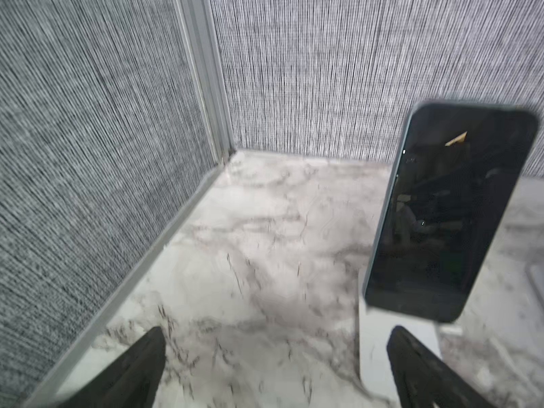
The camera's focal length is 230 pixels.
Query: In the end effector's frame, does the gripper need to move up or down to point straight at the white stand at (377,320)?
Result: Move down.
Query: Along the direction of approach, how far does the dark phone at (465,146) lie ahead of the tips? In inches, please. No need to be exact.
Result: 3 in from the fingertips.
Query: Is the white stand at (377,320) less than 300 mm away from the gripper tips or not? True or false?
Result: True.
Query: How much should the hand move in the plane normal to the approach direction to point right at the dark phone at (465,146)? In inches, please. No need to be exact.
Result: Go 5 in right and 2 in up.
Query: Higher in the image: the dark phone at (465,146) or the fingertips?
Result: In the image, the dark phone at (465,146) appears higher than the fingertips.
